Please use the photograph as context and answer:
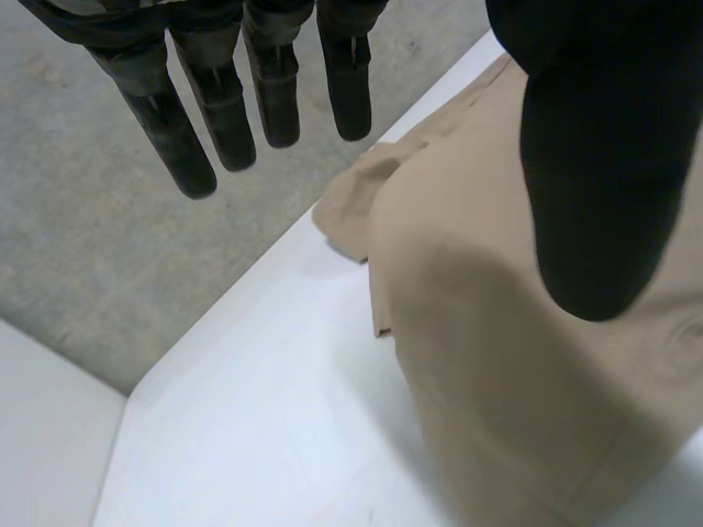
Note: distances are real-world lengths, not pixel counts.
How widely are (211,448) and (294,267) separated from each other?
0.860ft

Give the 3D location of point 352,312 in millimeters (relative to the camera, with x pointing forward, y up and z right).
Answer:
(395, -41, 0)

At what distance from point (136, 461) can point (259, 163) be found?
0.463m

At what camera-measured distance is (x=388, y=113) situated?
76.0cm

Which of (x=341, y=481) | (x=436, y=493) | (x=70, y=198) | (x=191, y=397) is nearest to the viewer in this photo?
(x=436, y=493)

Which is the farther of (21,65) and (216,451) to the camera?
(21,65)

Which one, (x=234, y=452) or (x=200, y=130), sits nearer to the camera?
(x=234, y=452)

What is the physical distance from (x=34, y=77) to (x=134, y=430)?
0.502m

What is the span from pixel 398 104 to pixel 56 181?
55.6 centimetres

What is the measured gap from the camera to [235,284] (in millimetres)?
742

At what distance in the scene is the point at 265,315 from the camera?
534 millimetres

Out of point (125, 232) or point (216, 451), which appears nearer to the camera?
point (216, 451)

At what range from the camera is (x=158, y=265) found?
70.1 cm

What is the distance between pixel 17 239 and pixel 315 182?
45.9cm

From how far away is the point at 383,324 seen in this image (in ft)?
1.095

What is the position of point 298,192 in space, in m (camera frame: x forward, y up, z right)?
(0.745, 0.129, -0.094)

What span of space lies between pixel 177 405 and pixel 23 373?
0.785ft

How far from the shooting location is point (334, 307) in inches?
16.68

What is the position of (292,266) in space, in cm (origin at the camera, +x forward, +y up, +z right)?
(59.5, 0.1, -8.2)

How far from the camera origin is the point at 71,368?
67.3 centimetres

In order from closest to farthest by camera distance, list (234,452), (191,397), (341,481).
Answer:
(341,481) < (234,452) < (191,397)

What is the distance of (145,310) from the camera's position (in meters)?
0.713

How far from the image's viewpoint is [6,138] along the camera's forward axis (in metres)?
0.593
